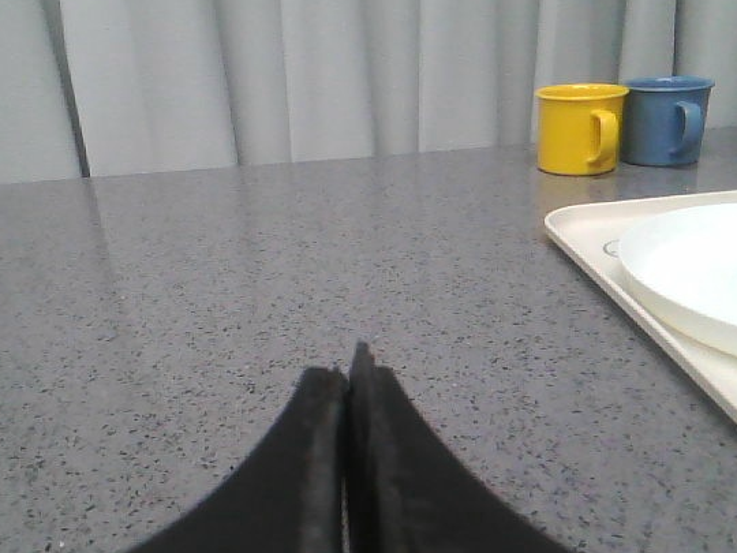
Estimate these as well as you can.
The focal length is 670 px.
How much more distant than the spot at pixel (707, 385) is the spot at pixel (133, 116)? Round it.
Answer: 41 centimetres.
How much more distant than the spot at pixel (138, 423) is the spot at pixel (164, 272)? Round it.
Answer: 16 centimetres.
How much more distant than the spot at pixel (130, 538) is the spot at pixel (389, 145)? Round it.
Answer: 51 centimetres.
What's the length of the vector from the spot at pixel (164, 272) to the spot at pixel (130, 538)? Round it.
Answer: 25 centimetres.
Camera-to-spot at pixel (617, 354) range? Round it.
Answer: 31 centimetres.
